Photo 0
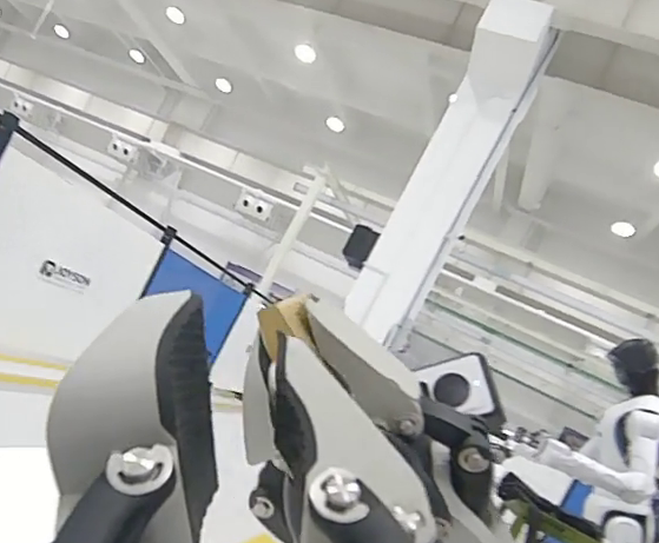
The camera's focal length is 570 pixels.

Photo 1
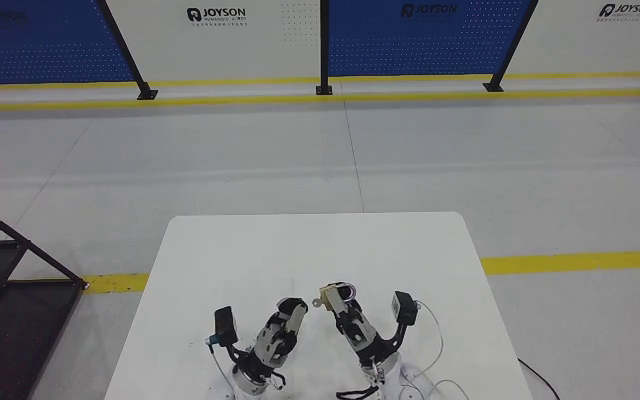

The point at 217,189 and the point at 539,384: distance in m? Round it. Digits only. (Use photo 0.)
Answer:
5.0
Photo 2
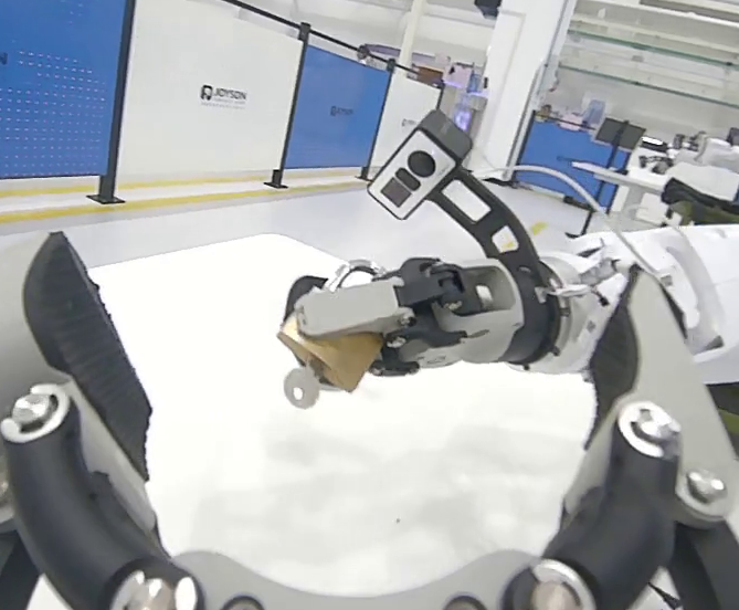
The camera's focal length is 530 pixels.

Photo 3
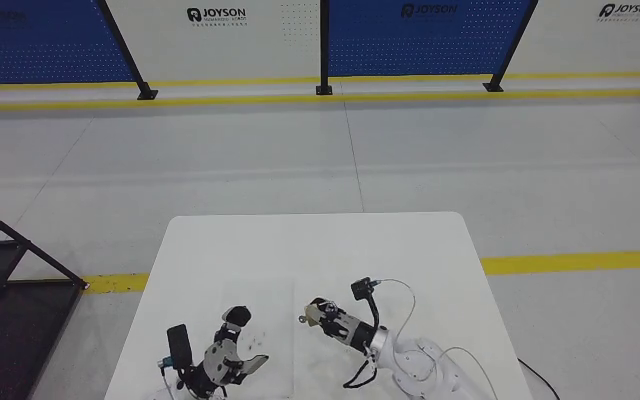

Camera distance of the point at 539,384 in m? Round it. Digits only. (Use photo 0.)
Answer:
7.5
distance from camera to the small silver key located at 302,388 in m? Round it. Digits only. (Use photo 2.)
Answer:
0.3
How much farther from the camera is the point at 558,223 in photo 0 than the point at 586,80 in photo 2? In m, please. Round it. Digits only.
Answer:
1.1
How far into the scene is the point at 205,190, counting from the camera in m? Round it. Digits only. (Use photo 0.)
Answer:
7.7
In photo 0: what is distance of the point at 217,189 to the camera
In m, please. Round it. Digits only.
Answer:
7.7
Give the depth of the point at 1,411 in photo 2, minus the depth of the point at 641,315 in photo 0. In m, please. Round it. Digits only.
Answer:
-7.2
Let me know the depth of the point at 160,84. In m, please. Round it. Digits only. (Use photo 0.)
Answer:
8.1
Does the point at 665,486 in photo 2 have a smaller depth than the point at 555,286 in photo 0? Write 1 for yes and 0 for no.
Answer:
1
